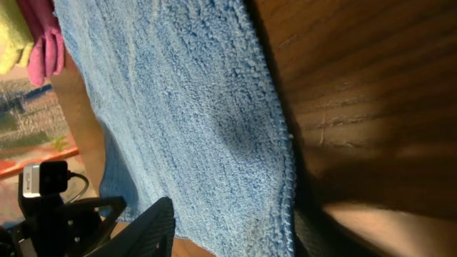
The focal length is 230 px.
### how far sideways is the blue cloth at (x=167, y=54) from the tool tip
The lateral offset of the blue cloth from the gripper fingertips is 3.2 centimeters left.

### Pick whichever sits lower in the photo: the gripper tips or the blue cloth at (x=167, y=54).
In the photo, the gripper tips appear lower than the blue cloth at (x=167, y=54).

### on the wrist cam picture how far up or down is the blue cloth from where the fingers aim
The TCP, moving up or down in the tool frame to center on the blue cloth, needs to go 5.5 centimeters up.

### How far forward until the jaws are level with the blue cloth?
The approach-axis offset between the TCP and the blue cloth is 5.8 centimeters.

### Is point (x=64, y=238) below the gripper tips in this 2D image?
Yes.

